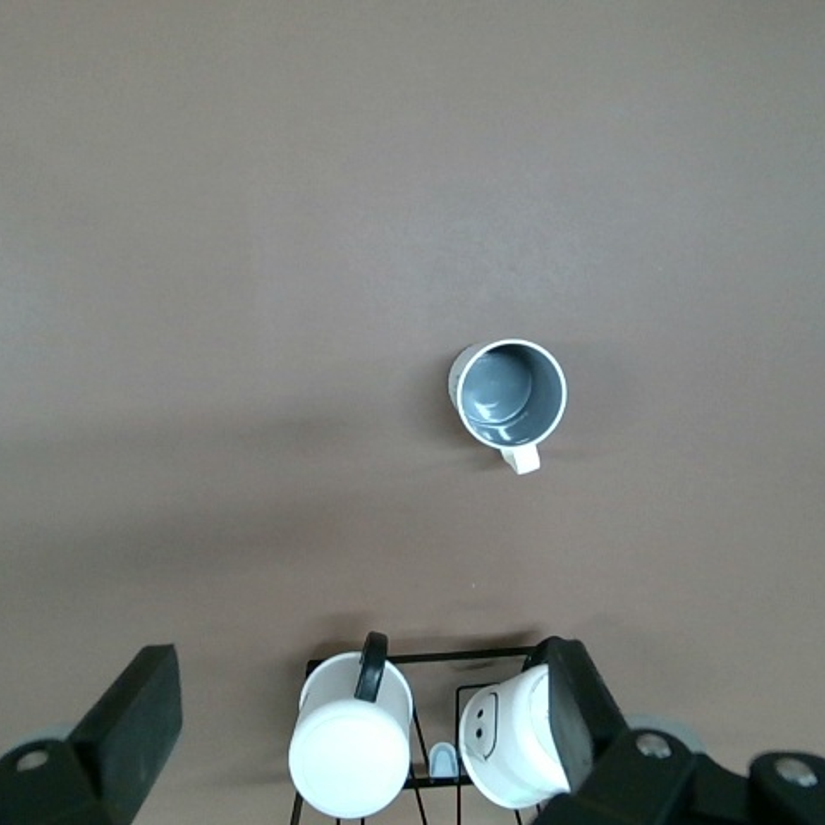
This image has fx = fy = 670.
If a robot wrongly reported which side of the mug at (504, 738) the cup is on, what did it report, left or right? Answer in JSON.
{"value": "right"}
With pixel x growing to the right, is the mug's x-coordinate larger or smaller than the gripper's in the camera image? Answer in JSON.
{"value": "larger"}
